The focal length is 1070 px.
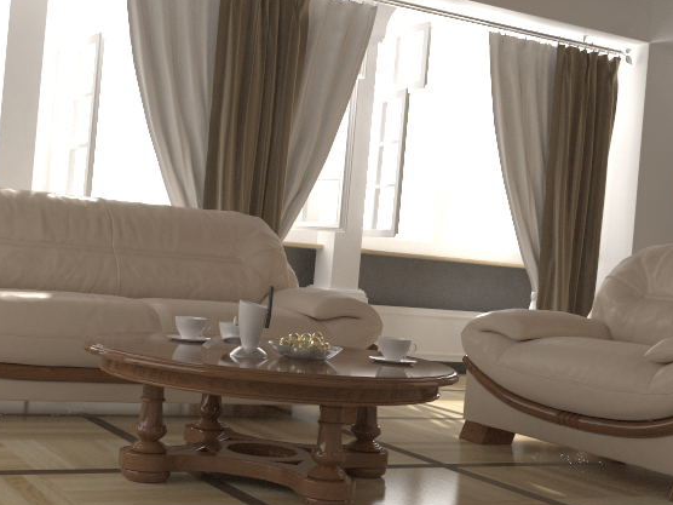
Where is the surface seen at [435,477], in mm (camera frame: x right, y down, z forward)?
(327, 754, 3642)

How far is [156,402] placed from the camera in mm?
3134

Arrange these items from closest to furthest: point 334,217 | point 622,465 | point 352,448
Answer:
point 352,448, point 622,465, point 334,217

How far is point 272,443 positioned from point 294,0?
10.3 feet

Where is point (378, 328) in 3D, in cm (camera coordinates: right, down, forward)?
(18, 33, 467)

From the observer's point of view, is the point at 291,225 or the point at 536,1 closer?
the point at 291,225

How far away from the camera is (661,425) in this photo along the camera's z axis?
3.70 metres

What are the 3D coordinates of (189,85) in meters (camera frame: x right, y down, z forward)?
(-0.78, -0.89, 5.65)

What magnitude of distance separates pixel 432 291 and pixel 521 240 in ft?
2.65

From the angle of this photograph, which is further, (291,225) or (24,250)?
(291,225)

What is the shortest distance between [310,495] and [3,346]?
144 cm

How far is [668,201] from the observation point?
290 inches

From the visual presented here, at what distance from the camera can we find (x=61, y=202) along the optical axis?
182 inches

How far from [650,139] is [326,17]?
2465 millimetres

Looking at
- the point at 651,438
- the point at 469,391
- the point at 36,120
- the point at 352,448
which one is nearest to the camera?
the point at 352,448

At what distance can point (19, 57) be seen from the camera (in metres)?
5.52

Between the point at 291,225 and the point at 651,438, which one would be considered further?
the point at 291,225

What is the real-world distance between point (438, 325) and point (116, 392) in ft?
11.9

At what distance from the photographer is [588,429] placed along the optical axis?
3.97 meters

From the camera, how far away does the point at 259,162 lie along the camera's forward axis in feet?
19.2

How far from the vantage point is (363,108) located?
21.9 feet

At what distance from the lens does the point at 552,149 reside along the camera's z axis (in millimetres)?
6955

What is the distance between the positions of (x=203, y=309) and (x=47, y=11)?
8.37 feet
